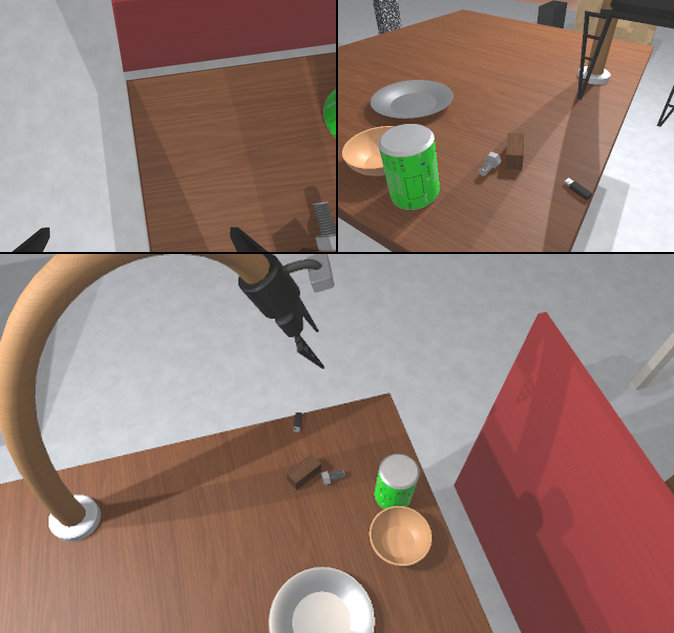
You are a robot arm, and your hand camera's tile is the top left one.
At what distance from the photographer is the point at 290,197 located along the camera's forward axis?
14.39 inches

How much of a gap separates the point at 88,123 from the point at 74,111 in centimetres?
5.7

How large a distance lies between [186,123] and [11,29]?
3.279 ft

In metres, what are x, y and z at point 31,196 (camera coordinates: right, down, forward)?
(-0.406, 0.209, 1.008)

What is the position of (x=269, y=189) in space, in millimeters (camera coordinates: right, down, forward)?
(105, 66, 366)

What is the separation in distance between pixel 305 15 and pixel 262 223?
0.80m

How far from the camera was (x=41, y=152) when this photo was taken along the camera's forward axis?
104.4 cm

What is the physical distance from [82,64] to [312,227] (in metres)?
0.93

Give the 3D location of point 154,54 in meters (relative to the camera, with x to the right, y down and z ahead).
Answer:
(-0.042, -0.216, 1.050)

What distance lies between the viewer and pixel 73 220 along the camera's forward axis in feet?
3.27

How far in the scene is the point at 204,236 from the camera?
350 mm

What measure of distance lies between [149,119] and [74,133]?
0.74 meters

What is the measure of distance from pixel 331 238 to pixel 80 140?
84.5 centimetres

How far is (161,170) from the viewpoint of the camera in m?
0.36

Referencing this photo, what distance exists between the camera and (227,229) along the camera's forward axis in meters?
0.35

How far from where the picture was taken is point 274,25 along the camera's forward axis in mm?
1003

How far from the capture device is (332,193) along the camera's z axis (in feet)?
1.21

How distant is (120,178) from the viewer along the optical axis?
1.04m
